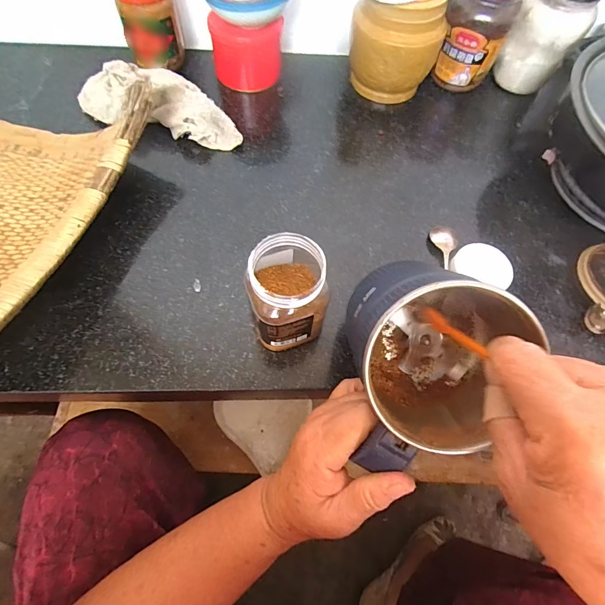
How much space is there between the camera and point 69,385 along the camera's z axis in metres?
0.357

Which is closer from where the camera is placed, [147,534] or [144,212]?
[147,534]

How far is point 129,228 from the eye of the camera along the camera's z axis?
434 mm

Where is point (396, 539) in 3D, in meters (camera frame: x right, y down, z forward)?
(0.189, 0.473, 0.725)

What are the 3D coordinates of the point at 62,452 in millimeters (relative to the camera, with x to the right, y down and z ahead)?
(-224, 140, 341)

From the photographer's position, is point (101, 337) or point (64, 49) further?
point (64, 49)

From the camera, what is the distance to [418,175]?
47.8cm

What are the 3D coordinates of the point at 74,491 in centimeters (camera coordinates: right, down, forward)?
(-20.3, 16.9, 32.6)

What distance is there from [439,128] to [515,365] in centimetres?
46.3

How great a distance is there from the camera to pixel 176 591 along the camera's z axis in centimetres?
27.5

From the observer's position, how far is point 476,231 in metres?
0.441

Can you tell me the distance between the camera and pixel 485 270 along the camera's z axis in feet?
1.310

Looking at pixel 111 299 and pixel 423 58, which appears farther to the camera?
pixel 423 58

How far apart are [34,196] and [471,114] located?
0.603 metres

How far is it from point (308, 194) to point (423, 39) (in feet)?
0.795

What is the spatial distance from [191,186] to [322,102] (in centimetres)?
23.5

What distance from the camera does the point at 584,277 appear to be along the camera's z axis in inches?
15.74

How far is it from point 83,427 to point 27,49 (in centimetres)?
60.2

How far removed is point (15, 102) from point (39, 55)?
0.406 feet

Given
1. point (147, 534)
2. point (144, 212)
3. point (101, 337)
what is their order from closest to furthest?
point (147, 534) < point (101, 337) < point (144, 212)

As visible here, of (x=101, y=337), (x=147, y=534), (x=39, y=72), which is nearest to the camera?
(x=147, y=534)

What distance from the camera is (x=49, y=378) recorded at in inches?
14.11

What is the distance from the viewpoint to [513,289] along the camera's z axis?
1.331ft
